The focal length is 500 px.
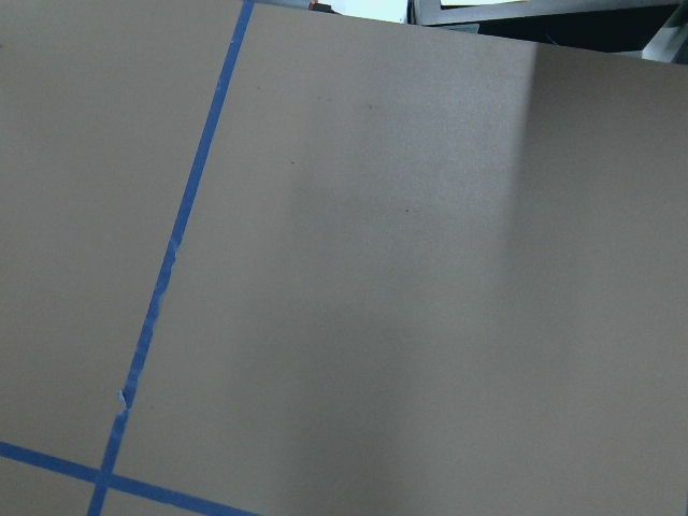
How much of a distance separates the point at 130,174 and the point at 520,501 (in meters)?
0.386

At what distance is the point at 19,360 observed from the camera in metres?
0.387

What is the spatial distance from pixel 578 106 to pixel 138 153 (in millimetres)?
360

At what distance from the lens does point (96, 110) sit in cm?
42.6

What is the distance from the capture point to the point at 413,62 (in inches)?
16.21

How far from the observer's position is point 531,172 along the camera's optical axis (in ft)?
1.265

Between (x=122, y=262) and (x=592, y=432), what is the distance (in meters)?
0.372

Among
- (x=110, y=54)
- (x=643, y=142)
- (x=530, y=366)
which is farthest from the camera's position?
(x=110, y=54)

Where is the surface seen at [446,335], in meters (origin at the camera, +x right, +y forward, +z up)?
(0.074, 0.365, -0.059)

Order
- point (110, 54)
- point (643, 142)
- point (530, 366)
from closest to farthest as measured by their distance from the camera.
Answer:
point (530, 366), point (643, 142), point (110, 54)

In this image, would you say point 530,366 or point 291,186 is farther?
point 291,186

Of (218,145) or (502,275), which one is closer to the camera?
(502,275)

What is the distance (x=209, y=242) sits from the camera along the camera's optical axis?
0.394m

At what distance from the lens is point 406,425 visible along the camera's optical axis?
35.5cm

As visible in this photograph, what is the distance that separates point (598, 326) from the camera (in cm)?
35.9

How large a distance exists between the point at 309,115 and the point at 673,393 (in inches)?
13.41

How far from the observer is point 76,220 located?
407mm

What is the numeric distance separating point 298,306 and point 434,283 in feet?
0.344

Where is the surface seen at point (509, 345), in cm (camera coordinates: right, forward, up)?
(11.9, 36.1, -6.5)

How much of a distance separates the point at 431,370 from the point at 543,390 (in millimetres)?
79

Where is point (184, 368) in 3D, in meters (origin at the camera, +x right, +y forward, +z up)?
(-0.121, 0.375, -0.084)

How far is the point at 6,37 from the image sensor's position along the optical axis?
44.9cm

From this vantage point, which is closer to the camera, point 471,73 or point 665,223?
point 665,223
